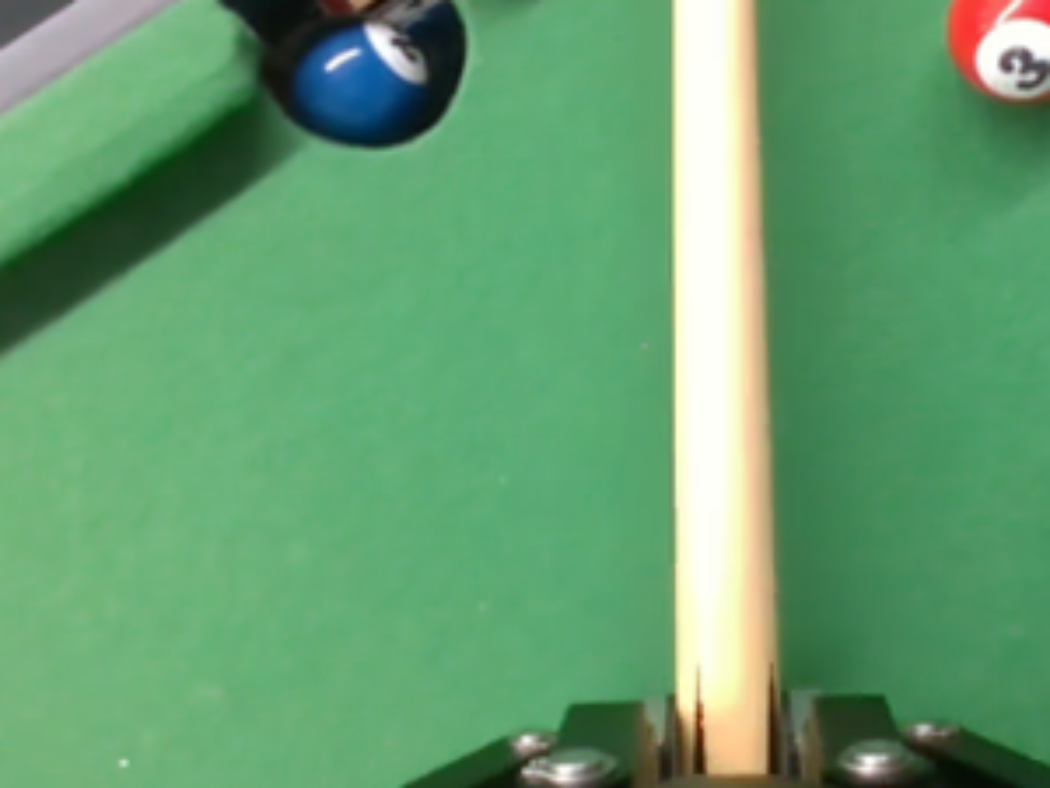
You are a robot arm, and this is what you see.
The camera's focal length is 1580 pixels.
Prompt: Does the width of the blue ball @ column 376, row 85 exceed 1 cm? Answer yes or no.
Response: Yes.

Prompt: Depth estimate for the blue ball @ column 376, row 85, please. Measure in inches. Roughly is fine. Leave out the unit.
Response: 11

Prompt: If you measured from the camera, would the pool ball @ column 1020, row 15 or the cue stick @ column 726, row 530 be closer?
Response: cue stick

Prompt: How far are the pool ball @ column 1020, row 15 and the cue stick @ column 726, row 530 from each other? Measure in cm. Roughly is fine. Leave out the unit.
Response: 11

